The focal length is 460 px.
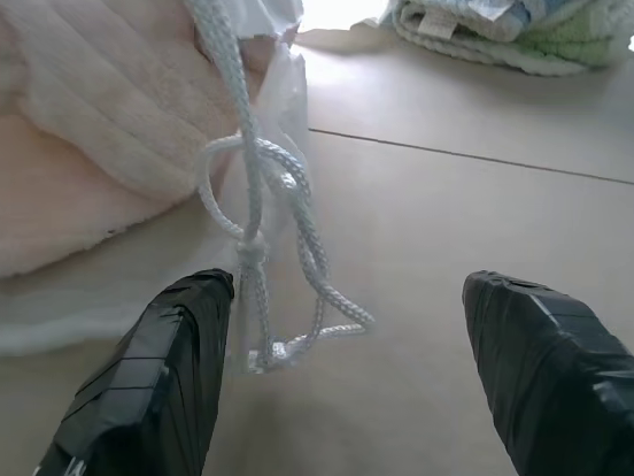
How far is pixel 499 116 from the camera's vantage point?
23.5 cm

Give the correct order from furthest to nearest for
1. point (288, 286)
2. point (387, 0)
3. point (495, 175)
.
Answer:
point (387, 0) → point (495, 175) → point (288, 286)

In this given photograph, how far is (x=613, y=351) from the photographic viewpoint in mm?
64

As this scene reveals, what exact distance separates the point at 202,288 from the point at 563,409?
6.1cm

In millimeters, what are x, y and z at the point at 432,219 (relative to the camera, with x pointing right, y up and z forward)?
(44, 7, 174)

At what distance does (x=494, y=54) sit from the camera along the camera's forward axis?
27.4 cm

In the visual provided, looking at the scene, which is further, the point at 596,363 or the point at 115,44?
the point at 115,44

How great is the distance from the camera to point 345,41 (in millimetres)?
298

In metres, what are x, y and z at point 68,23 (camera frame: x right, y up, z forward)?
(-0.061, 0.053, 0.109)

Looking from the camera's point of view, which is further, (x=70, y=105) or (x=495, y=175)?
(x=495, y=175)

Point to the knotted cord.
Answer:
(264, 199)

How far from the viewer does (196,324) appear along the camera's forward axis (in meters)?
0.074

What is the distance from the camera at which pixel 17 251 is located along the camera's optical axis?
0.123 metres

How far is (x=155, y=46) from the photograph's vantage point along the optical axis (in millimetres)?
124

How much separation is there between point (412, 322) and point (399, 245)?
34 mm

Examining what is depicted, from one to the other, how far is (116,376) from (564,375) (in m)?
0.062

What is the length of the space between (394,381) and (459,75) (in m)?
0.208

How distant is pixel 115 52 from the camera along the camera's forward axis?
0.385ft
